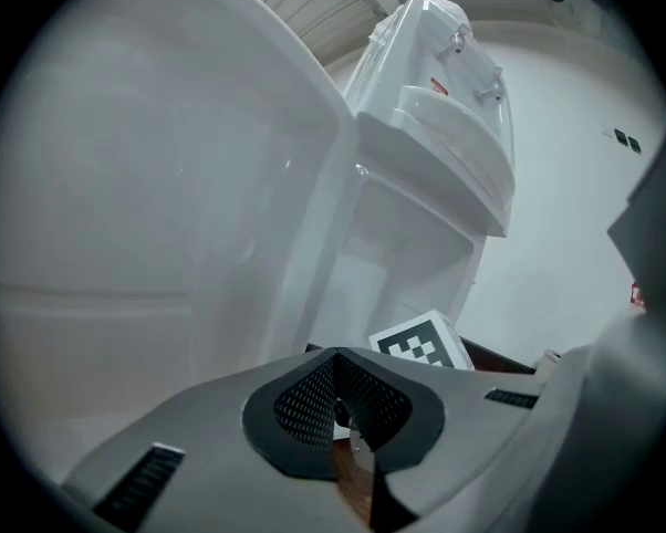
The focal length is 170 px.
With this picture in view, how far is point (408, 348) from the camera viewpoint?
0.122m

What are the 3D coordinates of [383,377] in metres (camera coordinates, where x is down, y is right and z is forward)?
(0.051, 0.023, 0.066)

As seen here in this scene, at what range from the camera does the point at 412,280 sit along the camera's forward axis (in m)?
0.333

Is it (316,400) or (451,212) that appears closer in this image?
(316,400)

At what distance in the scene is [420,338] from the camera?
0.122 metres

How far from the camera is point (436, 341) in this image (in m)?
0.116

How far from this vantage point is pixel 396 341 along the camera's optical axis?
0.429ft

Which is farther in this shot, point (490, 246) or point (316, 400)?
point (490, 246)

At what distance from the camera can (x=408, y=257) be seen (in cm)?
35.2

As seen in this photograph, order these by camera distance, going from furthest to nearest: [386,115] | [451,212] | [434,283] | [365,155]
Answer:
[434,283] → [451,212] → [365,155] → [386,115]

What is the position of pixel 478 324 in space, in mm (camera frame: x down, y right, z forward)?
(244, 598, 532)

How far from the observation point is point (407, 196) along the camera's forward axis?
170 millimetres

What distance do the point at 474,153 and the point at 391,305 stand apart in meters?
0.325

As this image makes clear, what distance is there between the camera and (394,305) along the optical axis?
0.360 m

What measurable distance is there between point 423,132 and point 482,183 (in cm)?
10.8

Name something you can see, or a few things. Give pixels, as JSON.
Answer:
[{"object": "door", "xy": [154, 204]}]

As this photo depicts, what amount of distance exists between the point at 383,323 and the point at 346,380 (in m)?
0.313

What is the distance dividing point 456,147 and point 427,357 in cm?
19.7
